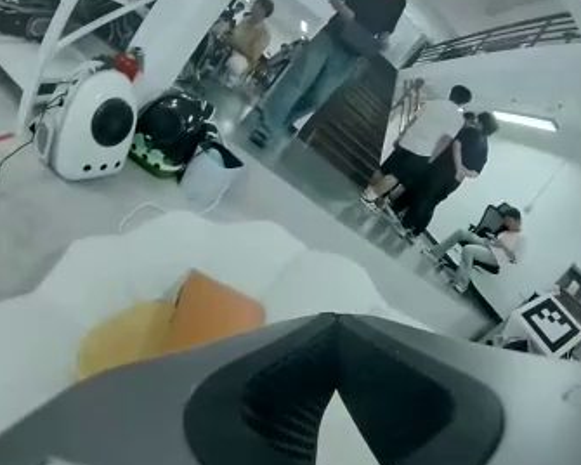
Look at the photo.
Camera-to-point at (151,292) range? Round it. 0.5 m
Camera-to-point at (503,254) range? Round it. 2.2 m
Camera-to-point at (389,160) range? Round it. 2.4 m
